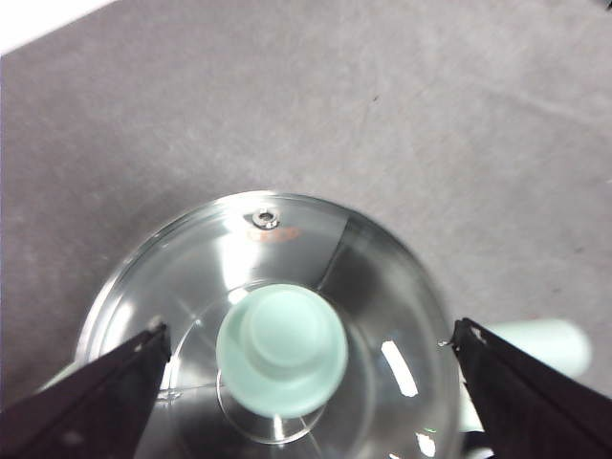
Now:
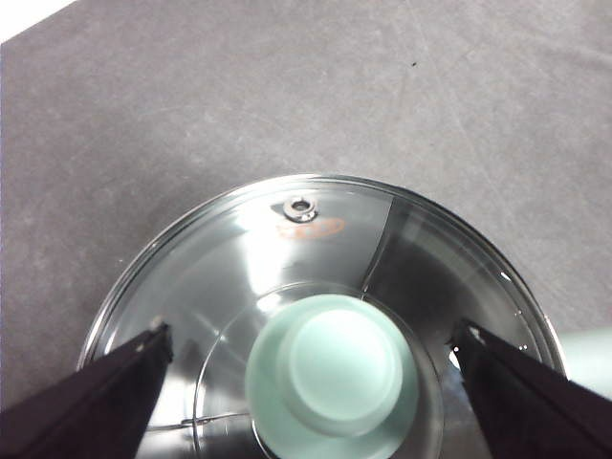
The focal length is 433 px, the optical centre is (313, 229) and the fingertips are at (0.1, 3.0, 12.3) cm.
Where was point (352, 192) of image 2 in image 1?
[309, 208]
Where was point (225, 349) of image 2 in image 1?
[198, 334]
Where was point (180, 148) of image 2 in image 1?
[163, 160]
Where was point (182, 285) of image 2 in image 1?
[166, 277]
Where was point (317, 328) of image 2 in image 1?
[271, 304]
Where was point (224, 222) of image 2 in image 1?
[203, 227]
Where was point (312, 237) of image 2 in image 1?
[274, 242]
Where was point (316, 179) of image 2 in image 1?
[279, 196]
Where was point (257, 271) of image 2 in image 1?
[229, 268]
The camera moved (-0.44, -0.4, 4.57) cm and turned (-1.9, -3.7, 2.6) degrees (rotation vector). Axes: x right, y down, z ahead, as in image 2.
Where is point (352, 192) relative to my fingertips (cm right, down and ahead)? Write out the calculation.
Same point in image 1: (309, 208)
Lens distortion: small
Corrected for the turn = (309, 208) rotated by (1.9, 3.7, -2.6) degrees = (336, 193)
Disparity in x = 336 - 352 = -16 px
Pixels from centre = 336 - 313 = 23 px
Depth = (focal length * move right - pixels from centre * move ahead) / disparity = (433 * (-0.44) - 23 * 4.57) / (-16) = (-190.52 - 105.11) / (-16) = -295.63 / (-16) = 18.5 cm
Right of the camera = (x - centre x) * depth / focal length = (352 - 313) * 18.5 / 433 = 1.7 cm
Down from the camera = (y - centre y) * depth / focal length = (192 - 229) * 18.5 / 433 = -1.6 cm
Offset = (right, down, depth) - fingertips = (1.7, -1.6, 18.5) - (0.1, 3.0, 12.3) = (1.6, -4.6, 6.2) cm
Would the fingertips close on that exact spot? no
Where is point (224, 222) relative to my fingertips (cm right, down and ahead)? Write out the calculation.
Same point in image 1: (203, 227)
Lens distortion: small
Corrected for the turn = (203, 227) rotated by (1.9, 3.7, -2.6) degrees = (232, 217)
Disparity in x = 232 - 224 = 8 px, too small to triangulate
Depth: about 16.6 cm
Right of the camera = (x - centre x) * depth / focal length = (224 - 313) * 16.6 / 433 = -3.4 cm
Down from the camera = (y - centre y) * depth / focal length = (222 - 229) * 16.6 / 433 = -0.3 cm
Offset = (right, down, depth) - fingertips = (-3.4, -0.3, 16.6) - (0.1, 3.0, 12.3) = (-3.5, -3.3, 4.3) cm
Would the fingertips close on that exact spot? no
